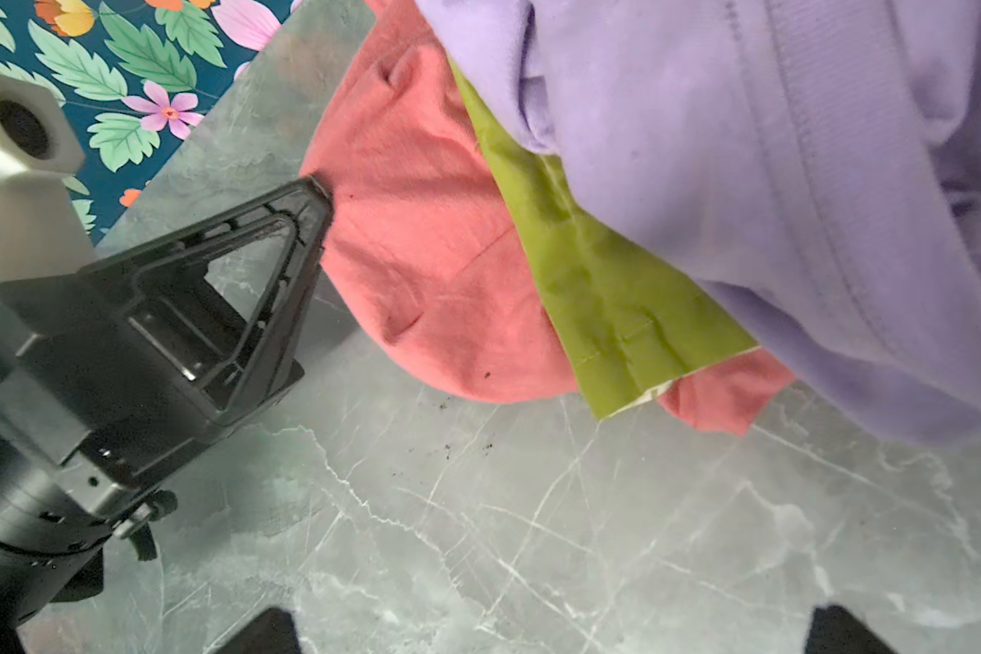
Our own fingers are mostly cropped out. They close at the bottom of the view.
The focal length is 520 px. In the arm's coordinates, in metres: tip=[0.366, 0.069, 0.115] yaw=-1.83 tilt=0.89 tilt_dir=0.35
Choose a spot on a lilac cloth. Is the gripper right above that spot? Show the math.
Lilac cloth: at (908, 103)
Where the gripper would land: (717, 552)
Gap right in the image ≈ 0.065 m
Gap up in the image ≈ 0.081 m
Image right, in the arm's axes = (cos(yaw), sin(yaw)) = (cos(-1.83), sin(-1.83)) = (-0.256, -0.967)
Image up, in the arm's axes = (-sin(yaw), cos(yaw)) = (0.967, -0.256)
Move = gap right × image right + gap up × image up = 0.065 × (-0.256, -0.967) + 0.081 × (0.967, -0.256) = (0.062, -0.084) m
Goal = tip + move = (0.366, 0.069) + (0.062, -0.084) = (0.428, -0.015) m
Length of the move = √(0.062² + (-0.084)²) = 0.104 m
Lined up (within 0.02 m)? 0.104 ≥ 0.02, so no
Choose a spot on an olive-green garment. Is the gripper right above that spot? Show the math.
Olive-green garment: at (642, 331)
Where the gripper would land: (717, 552)
Gap right in the image ≈ -0.006 m
Gap up in the image ≈ 0.064 m
Image right, in the arm's axes = (cos(yaw), sin(yaw)) = (cos(-1.83), sin(-1.83)) = (-0.256, -0.967)
Image up, in the arm's axes = (-sin(yaw), cos(yaw)) = (0.967, -0.256)
Move = gap right × image right + gap up × image up = -0.006 × (-0.256, -0.967) + 0.064 × (0.967, -0.256) = (0.063, -0.011) m
Goal = tip + move = (0.366, 0.069) + (0.063, -0.011) = (0.429, 0.058) m
Length of the move = √(0.063² + (-0.011)²) = 0.064 m
Lined up (within 0.02 m)? 0.064 ≥ 0.02, so no
